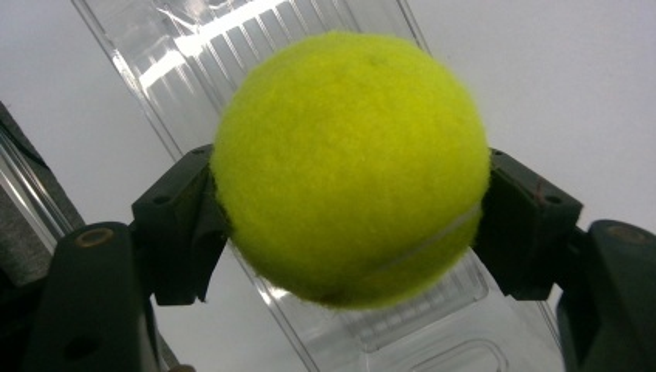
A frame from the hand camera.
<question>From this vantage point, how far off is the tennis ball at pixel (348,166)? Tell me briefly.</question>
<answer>Depth: 7 centimetres.</answer>
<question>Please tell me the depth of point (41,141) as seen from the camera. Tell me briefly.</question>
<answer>19 centimetres from the camera.</answer>
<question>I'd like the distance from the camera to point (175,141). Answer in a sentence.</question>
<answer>It's 19 centimetres away.</answer>
